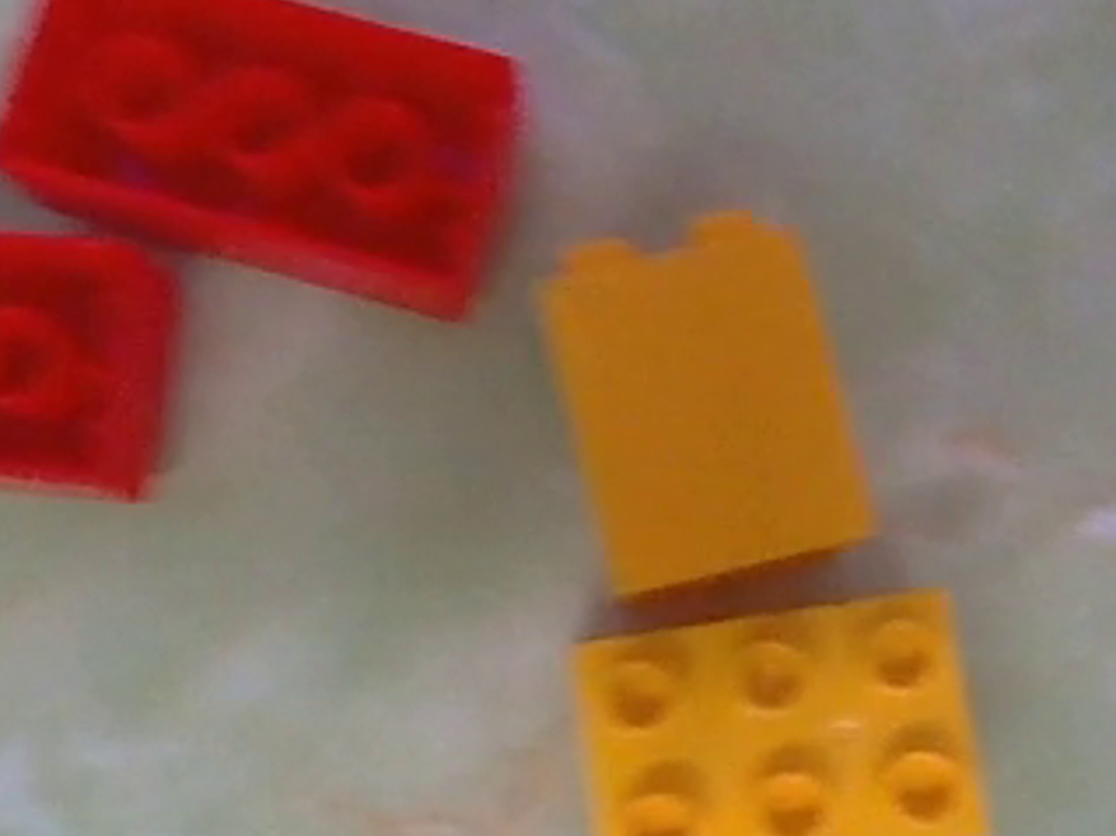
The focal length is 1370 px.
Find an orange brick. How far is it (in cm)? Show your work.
Position in the image: (708, 407)
Endpoints: (668, 249), (748, 568)
Size in pixels = √((748 - 668)² + (568 - 249)²) = 329 px
Actual size ≈ 3.9 cm
Distance = focal length × actual size / size in pixels = 1370 × 3.9 / 329 = 16.2 cm
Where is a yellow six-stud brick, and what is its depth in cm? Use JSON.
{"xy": [778, 739], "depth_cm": 16.8}
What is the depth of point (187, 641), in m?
0.190
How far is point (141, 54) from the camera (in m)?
0.177
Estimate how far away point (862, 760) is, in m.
0.167
